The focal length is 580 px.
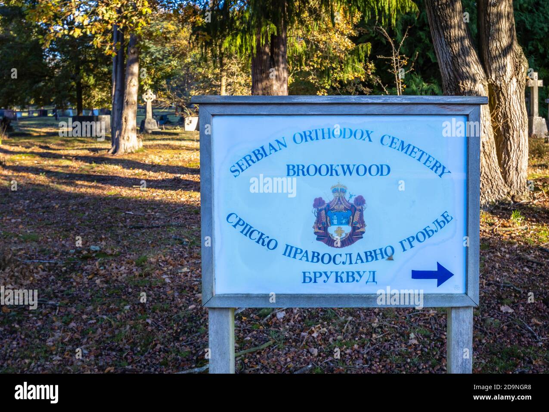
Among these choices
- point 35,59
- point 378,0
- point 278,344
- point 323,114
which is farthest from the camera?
point 35,59

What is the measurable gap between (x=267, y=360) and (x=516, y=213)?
16.1 ft

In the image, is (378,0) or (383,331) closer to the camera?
(383,331)

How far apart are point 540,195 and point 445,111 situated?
6.53 m

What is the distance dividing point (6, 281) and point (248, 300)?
371 cm

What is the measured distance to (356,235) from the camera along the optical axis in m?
3.57

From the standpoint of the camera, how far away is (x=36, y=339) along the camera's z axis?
16.6 ft

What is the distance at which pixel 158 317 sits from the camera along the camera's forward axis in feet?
18.1

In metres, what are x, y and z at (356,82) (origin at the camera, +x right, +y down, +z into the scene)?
(2.89, -4.35, 20.57)

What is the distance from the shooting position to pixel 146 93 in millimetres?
32919

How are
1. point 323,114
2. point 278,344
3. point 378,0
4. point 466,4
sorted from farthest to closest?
point 466,4 → point 378,0 → point 278,344 → point 323,114

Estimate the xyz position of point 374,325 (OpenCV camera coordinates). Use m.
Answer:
(0.90, 1.08, 5.26)

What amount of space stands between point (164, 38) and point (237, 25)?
15.4 ft

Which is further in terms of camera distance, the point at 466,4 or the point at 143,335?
the point at 466,4

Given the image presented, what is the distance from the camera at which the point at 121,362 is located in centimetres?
473

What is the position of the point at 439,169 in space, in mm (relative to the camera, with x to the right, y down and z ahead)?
(1007, -225, 3553)

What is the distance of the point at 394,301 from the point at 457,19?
6692mm

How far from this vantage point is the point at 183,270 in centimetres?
681

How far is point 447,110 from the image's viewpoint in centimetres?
349

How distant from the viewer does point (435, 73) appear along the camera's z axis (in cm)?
2306

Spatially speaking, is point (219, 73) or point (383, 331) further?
point (219, 73)

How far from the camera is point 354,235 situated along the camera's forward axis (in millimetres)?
3568

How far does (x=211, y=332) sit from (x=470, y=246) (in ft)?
5.49
